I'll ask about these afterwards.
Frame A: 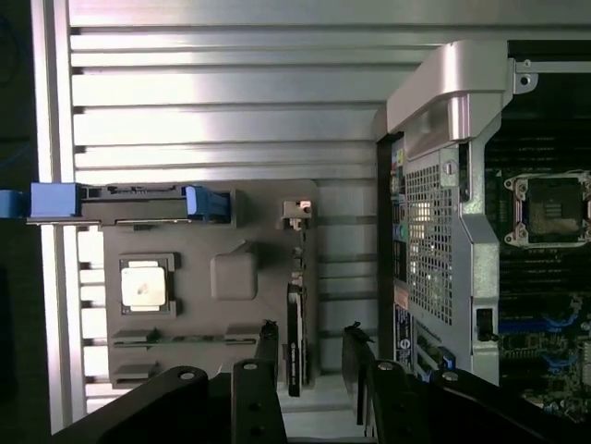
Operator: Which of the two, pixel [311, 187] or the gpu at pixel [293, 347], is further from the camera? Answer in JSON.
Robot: {"value": "pixel [311, 187]"}
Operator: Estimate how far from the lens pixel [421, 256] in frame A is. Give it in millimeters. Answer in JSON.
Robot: {"value_mm": 296}
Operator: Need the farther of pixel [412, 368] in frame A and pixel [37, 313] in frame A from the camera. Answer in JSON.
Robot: {"value": "pixel [37, 313] in frame A"}
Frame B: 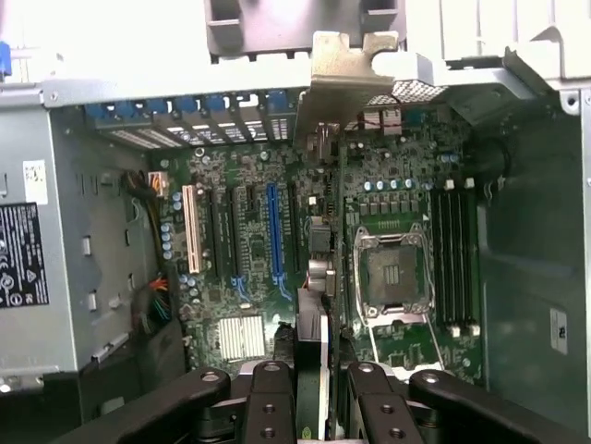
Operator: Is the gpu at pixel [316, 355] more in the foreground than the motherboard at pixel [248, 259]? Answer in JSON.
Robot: {"value": true}
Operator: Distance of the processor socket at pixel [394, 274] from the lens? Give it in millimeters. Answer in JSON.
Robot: {"value_mm": 371}
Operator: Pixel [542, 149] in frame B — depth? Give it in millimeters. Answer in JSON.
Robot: {"value_mm": 260}
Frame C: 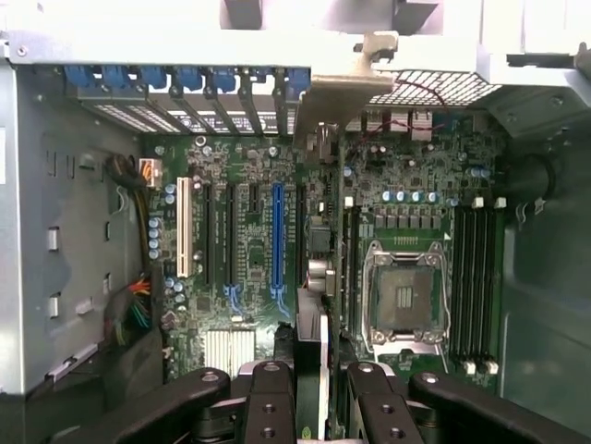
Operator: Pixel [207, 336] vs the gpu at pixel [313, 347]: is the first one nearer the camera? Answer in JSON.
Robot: {"value": false}
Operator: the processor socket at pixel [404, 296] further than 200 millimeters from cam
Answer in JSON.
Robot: {"value": true}
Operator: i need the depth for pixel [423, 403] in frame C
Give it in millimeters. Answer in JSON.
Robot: {"value_mm": 96}
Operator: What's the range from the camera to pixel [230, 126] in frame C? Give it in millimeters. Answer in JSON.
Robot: {"value_mm": 289}
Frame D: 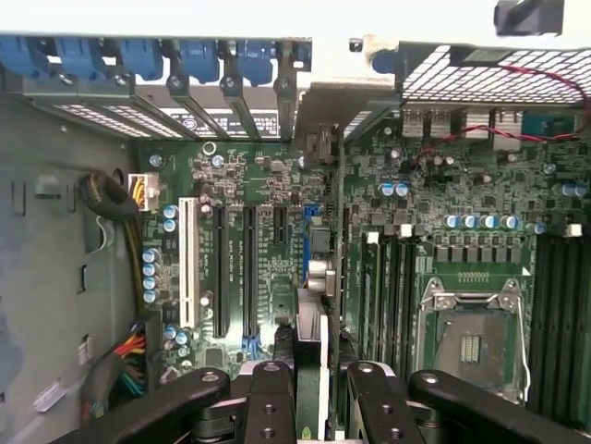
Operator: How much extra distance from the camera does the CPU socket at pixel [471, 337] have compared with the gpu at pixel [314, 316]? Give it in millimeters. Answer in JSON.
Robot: {"value_mm": 121}
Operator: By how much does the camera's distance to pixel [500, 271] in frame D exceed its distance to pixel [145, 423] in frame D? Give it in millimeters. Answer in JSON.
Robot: {"value_mm": 177}
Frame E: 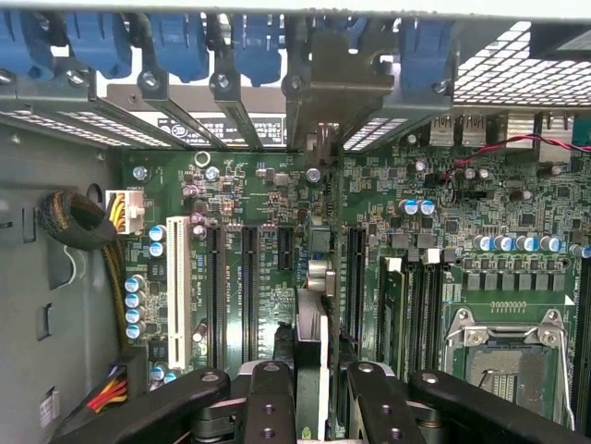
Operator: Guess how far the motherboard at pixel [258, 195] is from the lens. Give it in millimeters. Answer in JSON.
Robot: {"value_mm": 212}
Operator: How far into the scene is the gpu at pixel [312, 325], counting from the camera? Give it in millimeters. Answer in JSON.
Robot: {"value_mm": 131}
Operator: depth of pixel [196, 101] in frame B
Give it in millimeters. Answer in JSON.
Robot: {"value_mm": 250}
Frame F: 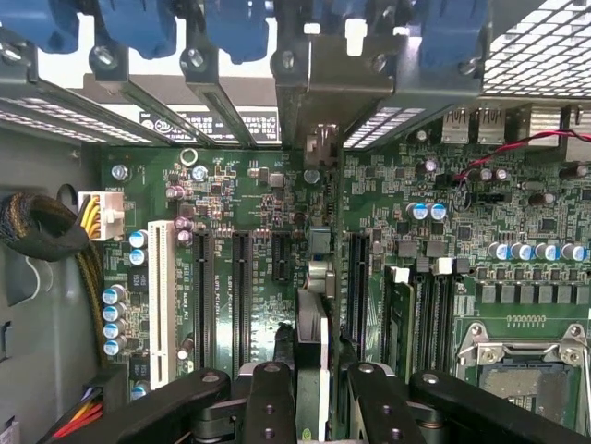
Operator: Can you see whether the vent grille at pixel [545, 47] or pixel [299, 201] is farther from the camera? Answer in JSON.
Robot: {"value": "pixel [299, 201]"}
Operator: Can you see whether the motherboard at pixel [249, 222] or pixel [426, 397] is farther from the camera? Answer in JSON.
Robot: {"value": "motherboard at pixel [249, 222]"}
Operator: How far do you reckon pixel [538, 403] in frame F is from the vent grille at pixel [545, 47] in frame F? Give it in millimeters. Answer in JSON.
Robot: {"value_mm": 190}
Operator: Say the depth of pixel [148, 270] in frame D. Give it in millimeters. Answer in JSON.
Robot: {"value_mm": 241}
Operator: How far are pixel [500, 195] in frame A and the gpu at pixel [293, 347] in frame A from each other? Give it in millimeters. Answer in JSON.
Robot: {"value_mm": 255}
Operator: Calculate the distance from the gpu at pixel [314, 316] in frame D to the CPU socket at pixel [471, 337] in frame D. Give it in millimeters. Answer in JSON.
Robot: {"value_mm": 175}
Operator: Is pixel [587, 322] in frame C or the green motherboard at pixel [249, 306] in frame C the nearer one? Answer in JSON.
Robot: {"value": "pixel [587, 322] in frame C"}
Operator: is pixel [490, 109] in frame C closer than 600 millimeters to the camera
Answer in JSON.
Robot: {"value": true}
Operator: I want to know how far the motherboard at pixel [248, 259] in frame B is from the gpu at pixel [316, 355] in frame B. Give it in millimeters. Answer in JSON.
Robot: {"value_mm": 250}
